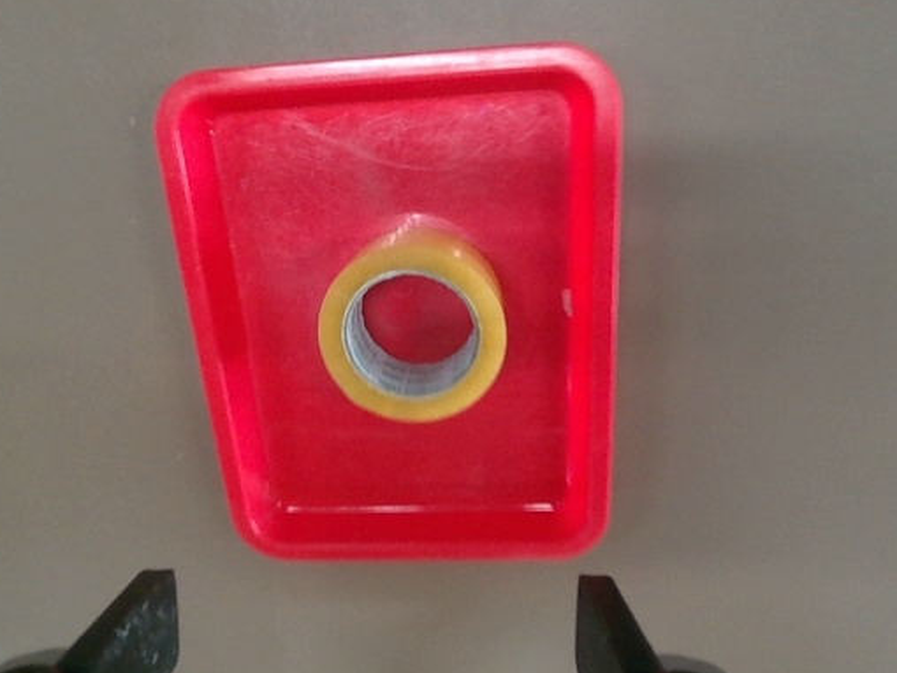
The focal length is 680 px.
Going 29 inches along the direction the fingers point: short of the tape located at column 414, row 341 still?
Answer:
no
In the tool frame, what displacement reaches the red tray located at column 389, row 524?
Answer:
0.6 inches to the left, 4.4 inches down, 12.9 inches forward
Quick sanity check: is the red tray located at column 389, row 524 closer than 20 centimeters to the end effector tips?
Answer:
no
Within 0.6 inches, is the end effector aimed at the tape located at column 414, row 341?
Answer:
no
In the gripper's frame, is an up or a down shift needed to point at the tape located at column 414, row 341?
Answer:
up
